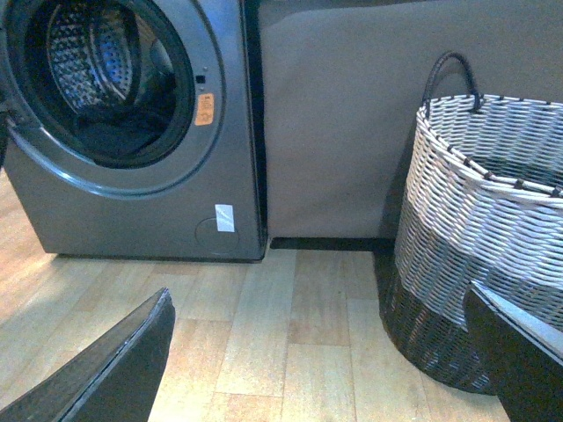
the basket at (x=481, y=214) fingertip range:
44.0 cm
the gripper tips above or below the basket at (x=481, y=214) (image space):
below
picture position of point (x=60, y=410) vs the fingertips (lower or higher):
lower
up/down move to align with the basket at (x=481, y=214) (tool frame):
down by 15.9 cm
